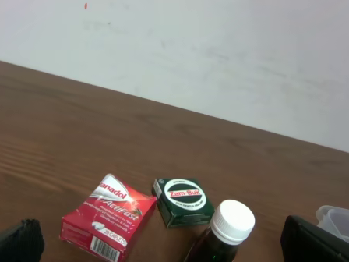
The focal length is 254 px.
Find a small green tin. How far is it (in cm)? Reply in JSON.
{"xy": [182, 200], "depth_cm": 32.6}
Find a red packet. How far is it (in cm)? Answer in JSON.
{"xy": [109, 221], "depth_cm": 25.8}
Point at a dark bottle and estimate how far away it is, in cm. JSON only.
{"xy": [221, 239], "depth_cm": 19.5}
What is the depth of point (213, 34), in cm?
55.0
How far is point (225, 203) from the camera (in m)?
0.204
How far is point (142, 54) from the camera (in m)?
0.585
